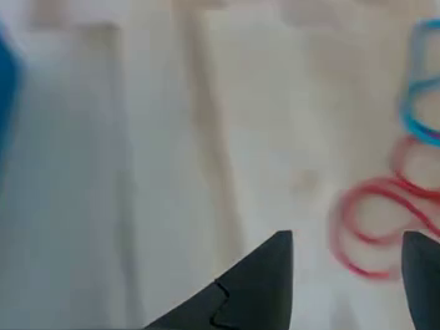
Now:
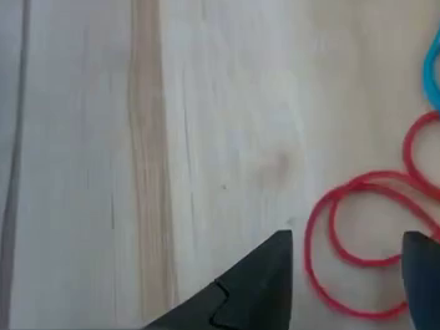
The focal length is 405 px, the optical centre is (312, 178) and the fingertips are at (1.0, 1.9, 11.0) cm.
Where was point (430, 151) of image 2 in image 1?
[410, 162]
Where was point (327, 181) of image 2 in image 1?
[341, 188]
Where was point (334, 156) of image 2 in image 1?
[344, 170]
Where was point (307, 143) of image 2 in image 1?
[324, 163]
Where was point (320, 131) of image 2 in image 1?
[333, 154]
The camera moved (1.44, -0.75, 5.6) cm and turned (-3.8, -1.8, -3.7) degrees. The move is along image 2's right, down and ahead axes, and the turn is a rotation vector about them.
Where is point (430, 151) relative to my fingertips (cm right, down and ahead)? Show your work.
Match in image 1: (410, 162)
Lens distortion: small
Without the rotation = (410, 162) rotated by (3.8, 1.8, 3.7) degrees = (426, 142)
Disparity in y = 142 − 151 = -9 px, too small to triangulate
Depth ≈ 13.2 cm
Right of the camera = (x − centre x) × depth ÷ focal length = (430 − 312) × 13.2 ÷ 405 = 3.8 cm
Down from the camera = (y − centre y) × depth ÷ focal length = (151 − 178) × 13.2 ÷ 405 = -0.9 cm
From the fingertips = (right, down, depth) − fingertips = (3.8, -0.9, 13.2) − (1.0, 1.9, 11.0) = (2.8, -2.8, 2.2) cm
Would closing now pinch that exact spot? no
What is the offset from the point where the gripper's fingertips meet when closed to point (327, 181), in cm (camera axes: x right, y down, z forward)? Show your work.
Match in image 1: (341, 188)
Lens distortion: small
Without the rotation = (341, 188) rotated by (3.8, 1.8, 3.7) degrees = (354, 163)
Disparity in x = 354 − 327 = 27 px
Pixels from centre = 354 − 312 = 42 px
Depth = (focal length × move right − pixels from centre × move ahead) ÷ disparity = (405 × 1.44 − 42 × 5.6) ÷ 27 = (583.2 − 235.2) ÷ 27 = 348 ÷ 27 = 12.9 cm
Right of the camera = (x − centre x) × depth ÷ focal length = (327 − 312) × 12.9 ÷ 405 = 0.5 cm
Down from the camera = (y − centre y) × depth ÷ focal length = (181 − 178) × 12.9 ÷ 405 = 0.1 cm
From the fingertips = (right, down, depth) − fingertips = (0.5, 0.1, 12.9) − (1.0, 1.9, 11.0) = (-0.5, -1.8, 1.9) cm
Would closing now pinch that exact spot? no
